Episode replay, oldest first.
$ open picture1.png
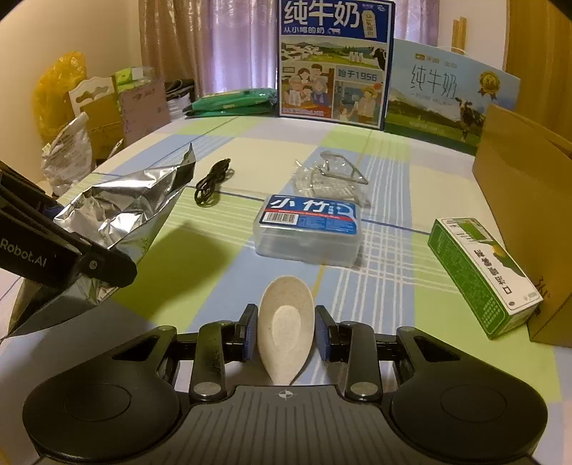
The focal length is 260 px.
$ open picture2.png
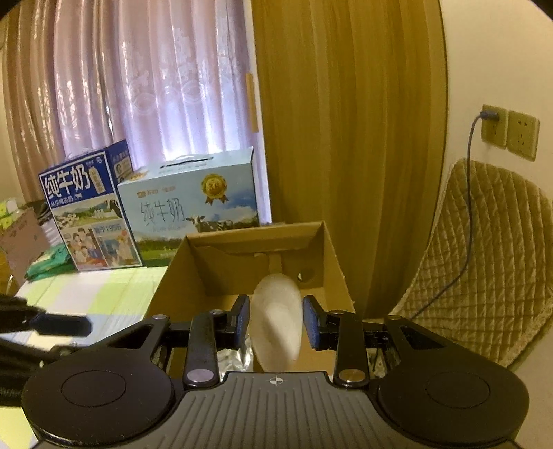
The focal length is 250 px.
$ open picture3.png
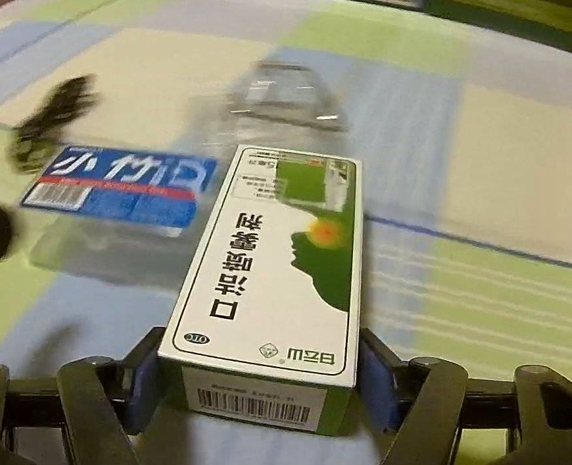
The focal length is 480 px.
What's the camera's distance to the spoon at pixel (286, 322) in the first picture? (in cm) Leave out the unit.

13.9

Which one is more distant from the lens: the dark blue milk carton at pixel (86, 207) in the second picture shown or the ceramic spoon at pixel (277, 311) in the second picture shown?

dark blue milk carton

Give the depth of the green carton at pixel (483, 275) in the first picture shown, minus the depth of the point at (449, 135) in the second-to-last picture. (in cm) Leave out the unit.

-38.7

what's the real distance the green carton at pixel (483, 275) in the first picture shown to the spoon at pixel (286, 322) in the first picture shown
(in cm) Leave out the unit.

14.5

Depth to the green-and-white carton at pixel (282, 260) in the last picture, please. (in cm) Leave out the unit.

14.2

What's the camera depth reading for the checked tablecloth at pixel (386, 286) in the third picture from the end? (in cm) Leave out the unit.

19.0

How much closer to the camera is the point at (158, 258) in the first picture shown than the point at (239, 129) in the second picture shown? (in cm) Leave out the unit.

102.5

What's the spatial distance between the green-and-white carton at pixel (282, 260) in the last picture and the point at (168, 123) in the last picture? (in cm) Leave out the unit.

16.2

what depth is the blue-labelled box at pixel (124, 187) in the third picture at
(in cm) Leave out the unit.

18.5

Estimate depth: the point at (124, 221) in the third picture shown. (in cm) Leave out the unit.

17.1

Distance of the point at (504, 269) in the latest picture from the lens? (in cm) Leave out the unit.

19.9

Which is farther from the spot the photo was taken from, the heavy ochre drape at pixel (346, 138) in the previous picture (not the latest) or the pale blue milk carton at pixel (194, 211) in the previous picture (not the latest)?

heavy ochre drape

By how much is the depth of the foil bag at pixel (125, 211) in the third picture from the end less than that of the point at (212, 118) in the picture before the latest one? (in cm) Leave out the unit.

106.6

